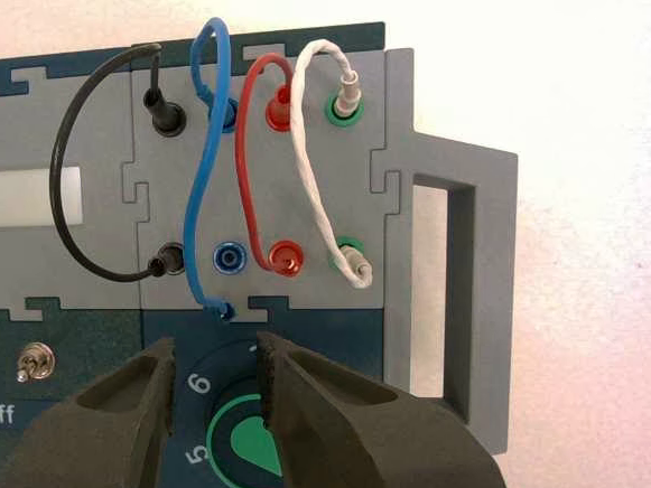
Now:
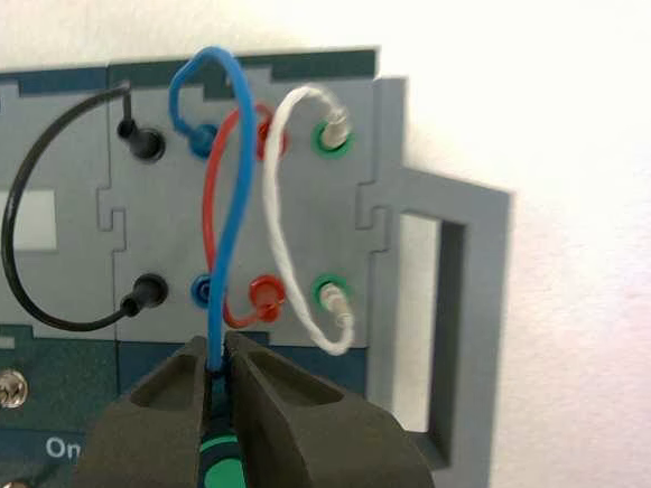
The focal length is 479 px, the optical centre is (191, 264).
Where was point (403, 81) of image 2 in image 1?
[410, 51]
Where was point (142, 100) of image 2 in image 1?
[165, 75]
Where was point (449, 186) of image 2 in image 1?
[457, 149]
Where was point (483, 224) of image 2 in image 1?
[489, 185]
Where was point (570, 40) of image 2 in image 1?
[567, 21]
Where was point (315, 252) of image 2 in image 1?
[331, 216]
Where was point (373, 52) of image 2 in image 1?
[382, 24]
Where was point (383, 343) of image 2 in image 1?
[399, 303]
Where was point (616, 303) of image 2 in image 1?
[624, 274]
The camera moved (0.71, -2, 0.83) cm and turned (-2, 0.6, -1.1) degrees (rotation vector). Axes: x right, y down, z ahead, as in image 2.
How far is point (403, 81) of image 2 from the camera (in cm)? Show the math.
Same point in image 1: (410, 51)
Lens distortion: small
Corrected for the turn = (410, 51) rotated by (2, -0.6, 1.1) degrees = (412, 36)
Shift in y = 36 - 81 = -45 px
Pixels from centre = 36 - 264 = -228 px
Depth = (focal length * move down - pixels from centre * move ahead) / shift = (479 * (-2) - (-228) * 0.83) / (-45) = (-958 - (-189.24)) / (-45) = -768.76 / (-45) = 17.1 cm
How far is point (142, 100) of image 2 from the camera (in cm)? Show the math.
Same point in image 1: (165, 75)
Lens distortion: small
Corrected for the turn = (165, 75) rotated by (2, -0.6, 1.1) degrees = (163, 55)
Shift in y = 55 - 100 = -45 px
Pixels from centre = 55 - 264 = -209 px
Depth = (focal length * move down - pixels from centre * move ahead) / shift = (479 * (-2) - (-209) * 0.83) / (-45) = (-958 - (-173.47)) / (-45) = -784.53 / (-45) = 17.4 cm
